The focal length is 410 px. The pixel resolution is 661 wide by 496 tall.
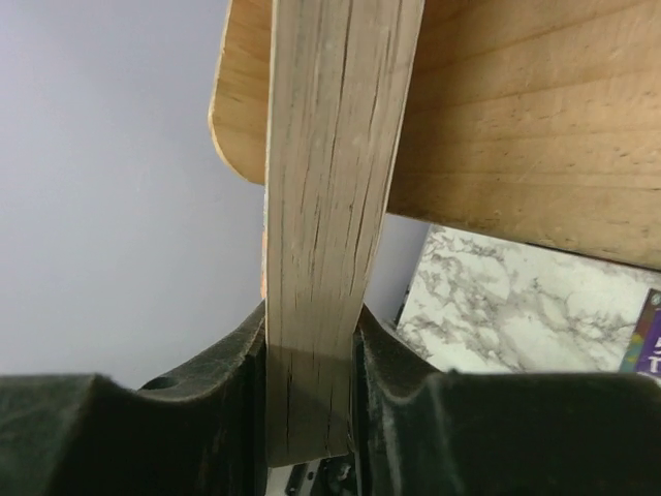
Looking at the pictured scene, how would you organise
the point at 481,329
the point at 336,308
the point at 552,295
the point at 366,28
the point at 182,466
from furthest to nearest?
the point at 481,329
the point at 552,295
the point at 336,308
the point at 366,28
the point at 182,466

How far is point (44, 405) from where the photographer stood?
3.2 cm

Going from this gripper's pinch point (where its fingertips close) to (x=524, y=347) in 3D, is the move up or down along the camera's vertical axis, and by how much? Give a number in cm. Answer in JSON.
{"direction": "down", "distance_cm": 11.7}

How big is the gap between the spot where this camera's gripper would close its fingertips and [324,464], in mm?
225

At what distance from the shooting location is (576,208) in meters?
0.08

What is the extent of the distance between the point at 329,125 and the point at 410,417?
0.212ft

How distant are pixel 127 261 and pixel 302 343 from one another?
1.963ft

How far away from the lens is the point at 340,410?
0.384 ft

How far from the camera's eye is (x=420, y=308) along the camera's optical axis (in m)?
0.77

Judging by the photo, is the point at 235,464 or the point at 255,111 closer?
the point at 235,464

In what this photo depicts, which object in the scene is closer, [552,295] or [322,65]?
[322,65]

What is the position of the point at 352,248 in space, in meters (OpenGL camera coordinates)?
(0.005, 0.001, -0.101)

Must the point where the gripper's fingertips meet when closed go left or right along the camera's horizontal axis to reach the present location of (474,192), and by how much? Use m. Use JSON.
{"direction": "right", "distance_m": 0.044}

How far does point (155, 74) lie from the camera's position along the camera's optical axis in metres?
0.55

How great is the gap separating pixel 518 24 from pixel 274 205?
0.08 meters

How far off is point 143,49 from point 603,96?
600mm

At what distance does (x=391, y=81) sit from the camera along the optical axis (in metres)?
0.09

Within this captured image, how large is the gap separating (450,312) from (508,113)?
63.4 centimetres

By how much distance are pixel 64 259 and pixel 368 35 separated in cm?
64.1

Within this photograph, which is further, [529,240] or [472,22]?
[472,22]

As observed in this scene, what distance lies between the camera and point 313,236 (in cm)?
9.7

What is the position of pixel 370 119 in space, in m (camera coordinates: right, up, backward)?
(0.008, 0.029, -0.090)

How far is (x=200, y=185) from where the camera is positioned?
2.044 ft

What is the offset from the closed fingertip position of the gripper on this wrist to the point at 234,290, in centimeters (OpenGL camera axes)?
(-16.6, -5.0, -55.5)

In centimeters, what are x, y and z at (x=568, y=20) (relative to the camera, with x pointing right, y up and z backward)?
(5.3, 5.2, -9.0)

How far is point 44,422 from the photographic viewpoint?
0.103 feet

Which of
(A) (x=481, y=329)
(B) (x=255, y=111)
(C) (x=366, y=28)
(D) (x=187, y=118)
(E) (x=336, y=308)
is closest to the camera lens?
(C) (x=366, y=28)
